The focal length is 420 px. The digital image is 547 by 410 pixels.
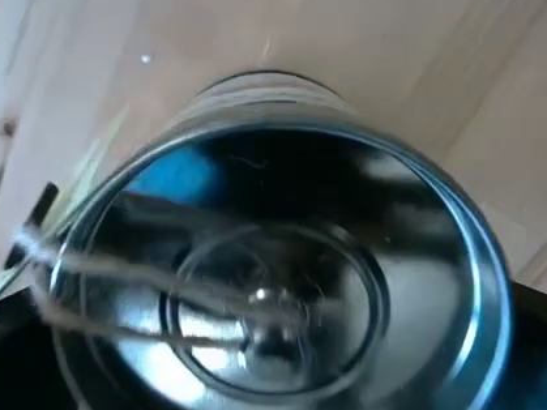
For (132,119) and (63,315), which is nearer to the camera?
(63,315)

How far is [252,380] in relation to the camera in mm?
80

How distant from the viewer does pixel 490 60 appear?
0.478 feet

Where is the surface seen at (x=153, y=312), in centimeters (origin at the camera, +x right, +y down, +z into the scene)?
(-2.2, 2.0, 7.6)

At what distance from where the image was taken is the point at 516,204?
0.163 m

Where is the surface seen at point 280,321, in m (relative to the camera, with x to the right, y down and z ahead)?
(0.001, 0.021, 0.077)

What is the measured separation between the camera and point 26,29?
0.136 metres

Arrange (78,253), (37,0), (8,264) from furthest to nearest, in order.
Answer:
(8,264)
(37,0)
(78,253)

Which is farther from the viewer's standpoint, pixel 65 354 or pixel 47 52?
pixel 47 52

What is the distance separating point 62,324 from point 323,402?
0.170ft

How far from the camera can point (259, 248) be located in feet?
0.248

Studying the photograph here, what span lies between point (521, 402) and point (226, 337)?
0.056 m

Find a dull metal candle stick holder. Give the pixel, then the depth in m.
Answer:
(273,285), 0.077 m

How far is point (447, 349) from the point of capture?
0.262 feet

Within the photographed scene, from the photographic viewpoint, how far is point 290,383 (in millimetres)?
81

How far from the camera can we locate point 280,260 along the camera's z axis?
76mm

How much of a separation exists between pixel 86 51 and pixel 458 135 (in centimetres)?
13.1

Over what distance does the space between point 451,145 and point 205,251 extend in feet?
0.369
